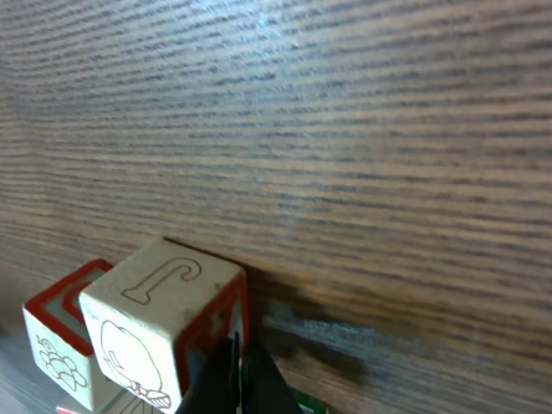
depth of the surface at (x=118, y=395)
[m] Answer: The surface at (x=118, y=395) lies at roughly 0.131 m from the camera.
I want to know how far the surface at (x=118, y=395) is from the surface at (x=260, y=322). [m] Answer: A straight line from the surface at (x=118, y=395) to the surface at (x=260, y=322) would be 0.062 m long.
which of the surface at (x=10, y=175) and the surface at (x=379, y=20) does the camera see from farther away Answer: Of the surface at (x=10, y=175) and the surface at (x=379, y=20), the more distant from the viewpoint is the surface at (x=10, y=175).
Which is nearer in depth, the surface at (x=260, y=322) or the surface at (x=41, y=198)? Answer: Of the surface at (x=260, y=322) and the surface at (x=41, y=198), the one in front from the camera's view is the surface at (x=260, y=322).
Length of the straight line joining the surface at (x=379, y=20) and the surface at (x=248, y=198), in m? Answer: The distance separating the surface at (x=379, y=20) and the surface at (x=248, y=198) is roughly 0.046 m.
